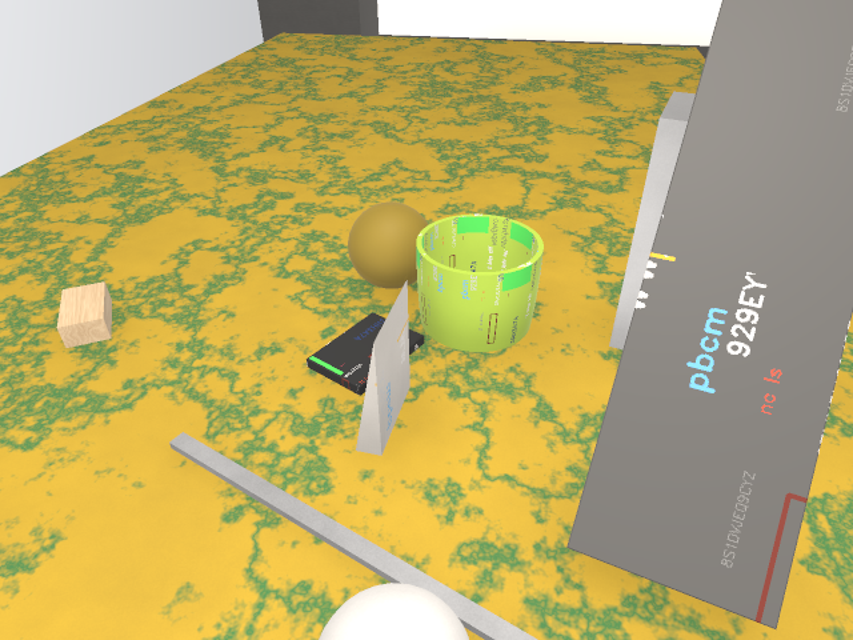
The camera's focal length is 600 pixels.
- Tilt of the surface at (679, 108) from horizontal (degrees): 0 deg
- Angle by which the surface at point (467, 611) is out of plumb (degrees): 90 deg
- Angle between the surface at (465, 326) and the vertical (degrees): 3 deg
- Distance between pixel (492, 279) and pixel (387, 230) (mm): 84 millimetres
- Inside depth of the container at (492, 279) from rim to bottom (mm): 52 millimetres
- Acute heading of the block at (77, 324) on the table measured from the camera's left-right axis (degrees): 68 deg
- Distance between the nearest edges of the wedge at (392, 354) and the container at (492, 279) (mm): 39 millimetres
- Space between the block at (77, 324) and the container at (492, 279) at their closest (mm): 187 millimetres
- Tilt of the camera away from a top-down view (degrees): 54 deg
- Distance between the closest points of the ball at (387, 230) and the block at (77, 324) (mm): 151 millimetres
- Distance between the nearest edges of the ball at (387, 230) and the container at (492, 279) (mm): 4 millimetres
